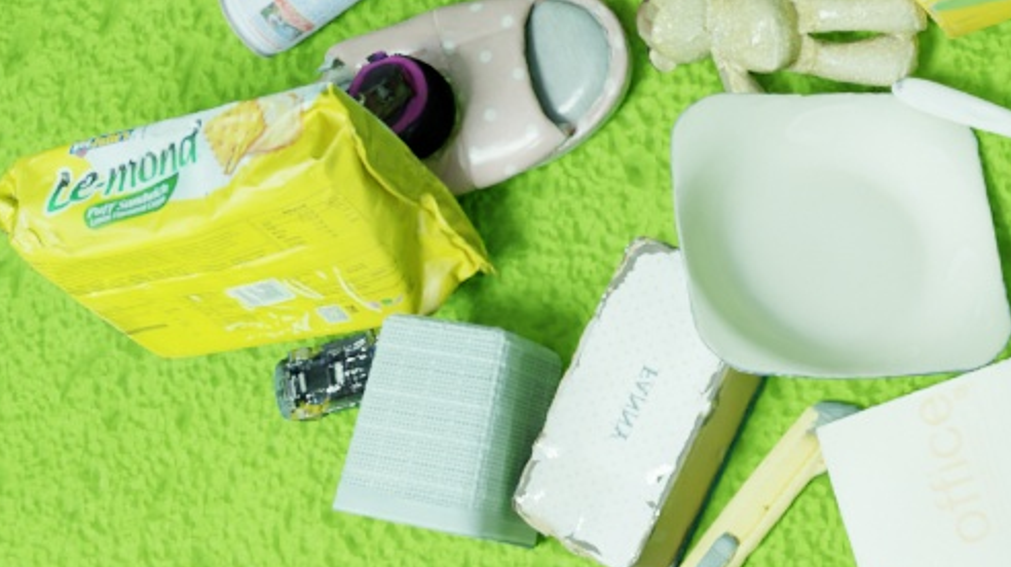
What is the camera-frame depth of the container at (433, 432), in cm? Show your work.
Opposite edges: (472, 325), (435, 531)
Real size across the view ≈ 11.4 cm
Size in pixels = √((472 - 435)² + (531 - 325)²) = 209 px
Focal length ≈ 1890 px
Distance from the camera = focal length × real size / size in pixels = 1890 × 11.4 / 209 = 103.1 cm
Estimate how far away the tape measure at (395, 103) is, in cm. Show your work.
Opposite edges: (365, 61), (449, 139)
Real size across the view ≈ 6.2 cm
Size in pixels = √((449 - 365)² + (139 - 61)²) = 115 px
Distance from the camera = focal length × real size / size in pixels = 1890 × 6.2 / 115 = 101.9 cm
